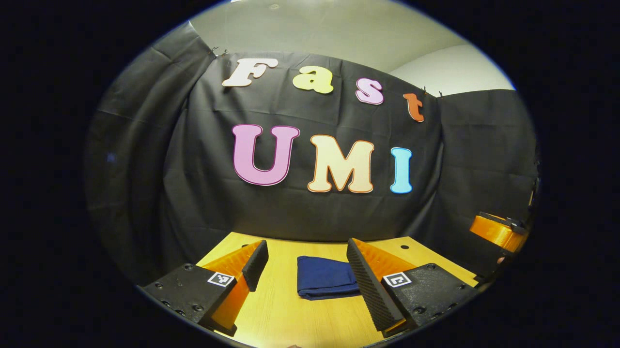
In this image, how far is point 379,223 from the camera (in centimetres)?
72.7

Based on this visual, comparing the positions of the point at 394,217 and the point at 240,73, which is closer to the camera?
the point at 240,73

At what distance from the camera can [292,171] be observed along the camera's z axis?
623 mm

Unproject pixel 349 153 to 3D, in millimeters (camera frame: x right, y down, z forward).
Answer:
(172, -112, 650)

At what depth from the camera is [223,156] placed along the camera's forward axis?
1.905ft

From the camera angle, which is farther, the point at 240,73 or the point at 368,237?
the point at 368,237

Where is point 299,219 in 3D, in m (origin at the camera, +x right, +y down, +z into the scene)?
(-0.045, 0.212, 0.653)

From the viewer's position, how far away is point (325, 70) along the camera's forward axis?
592 mm

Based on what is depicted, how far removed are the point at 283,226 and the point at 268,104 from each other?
24.13 inches

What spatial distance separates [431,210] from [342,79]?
100.8 cm

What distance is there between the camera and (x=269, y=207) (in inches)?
24.63

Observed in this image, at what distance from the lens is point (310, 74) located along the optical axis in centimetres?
58.2

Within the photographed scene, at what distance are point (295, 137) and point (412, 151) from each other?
64.6cm

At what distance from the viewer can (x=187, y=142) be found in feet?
1.835

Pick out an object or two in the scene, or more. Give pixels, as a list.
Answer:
- dark blue jeans (324, 277)
- wooden table (290, 309)

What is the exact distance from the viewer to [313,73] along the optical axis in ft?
1.940

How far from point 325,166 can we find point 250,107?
441 mm
